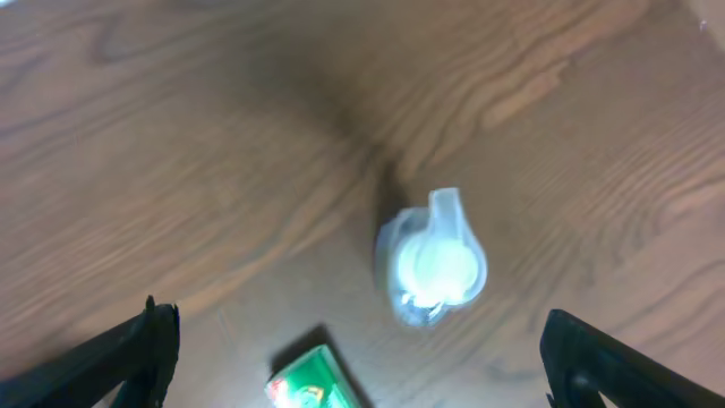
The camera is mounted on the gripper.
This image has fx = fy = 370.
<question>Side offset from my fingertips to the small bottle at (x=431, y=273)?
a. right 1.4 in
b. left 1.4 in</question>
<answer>a. right 1.4 in</answer>
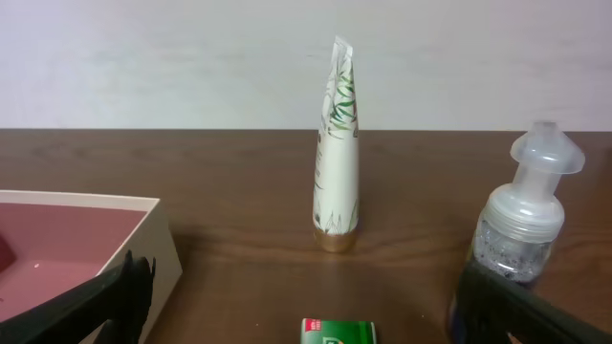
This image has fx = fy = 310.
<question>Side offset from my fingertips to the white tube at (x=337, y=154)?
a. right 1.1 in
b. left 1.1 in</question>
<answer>a. right 1.1 in</answer>
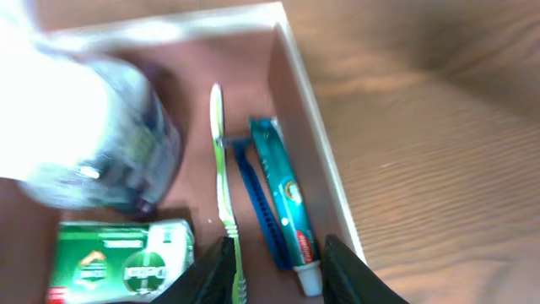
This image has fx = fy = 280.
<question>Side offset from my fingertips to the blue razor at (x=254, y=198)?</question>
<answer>Left 0.6 in</answer>
